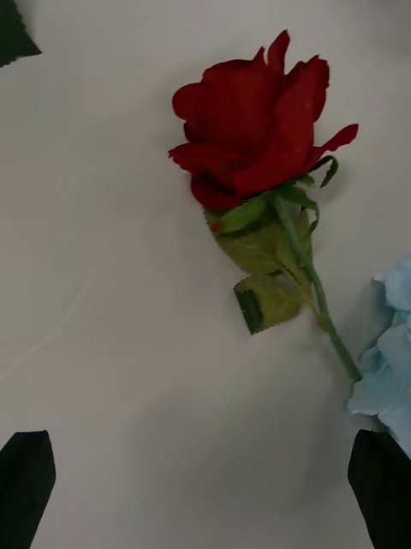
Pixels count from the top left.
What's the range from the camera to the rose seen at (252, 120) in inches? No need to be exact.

I'd estimate 6 in.

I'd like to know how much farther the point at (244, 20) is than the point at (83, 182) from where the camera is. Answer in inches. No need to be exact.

About 1 in further away.

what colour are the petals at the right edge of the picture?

light blue

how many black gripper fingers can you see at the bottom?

there are two gripper fingers.

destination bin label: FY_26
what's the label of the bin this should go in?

it should go in the bin labelled FY_26.

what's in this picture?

a fake-looking red rose lies on a pale surface with some light blue petals beside it and two dark gripper fingers at the bottom corners.

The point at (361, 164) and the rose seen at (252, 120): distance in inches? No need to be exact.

They're about 4 in apart.

